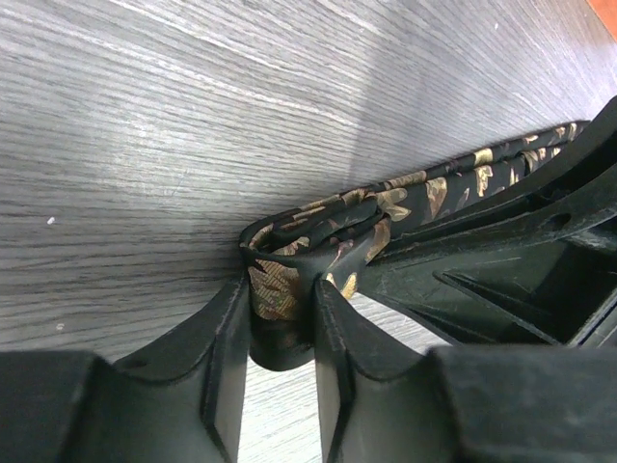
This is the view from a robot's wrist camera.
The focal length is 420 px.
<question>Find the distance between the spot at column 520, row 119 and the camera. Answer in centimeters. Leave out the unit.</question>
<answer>32.0</answer>
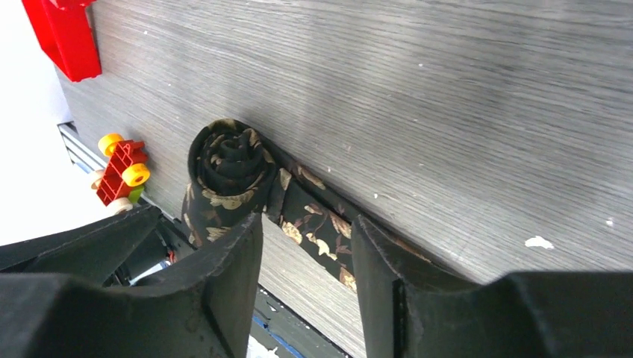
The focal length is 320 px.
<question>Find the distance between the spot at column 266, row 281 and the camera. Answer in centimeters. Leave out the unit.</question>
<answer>32.5</answer>
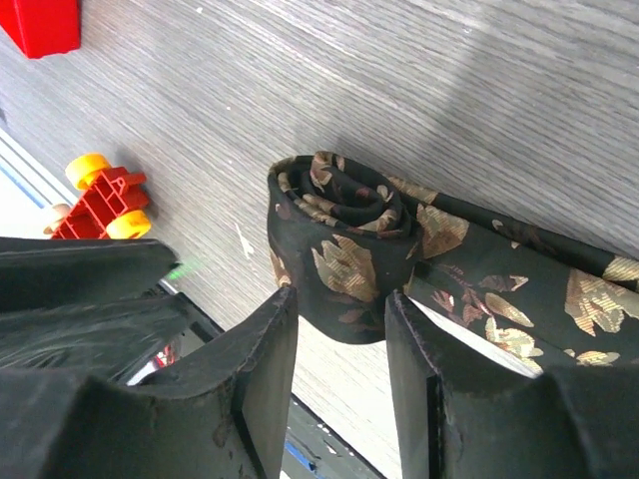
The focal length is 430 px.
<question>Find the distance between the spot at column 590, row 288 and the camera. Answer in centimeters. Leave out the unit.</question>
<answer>13.2</answer>
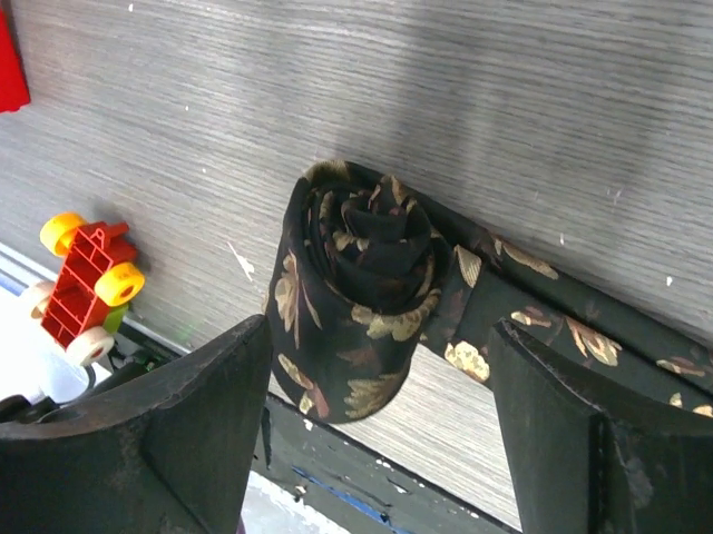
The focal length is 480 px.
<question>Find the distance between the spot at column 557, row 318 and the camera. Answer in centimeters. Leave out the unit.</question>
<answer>16.1</answer>
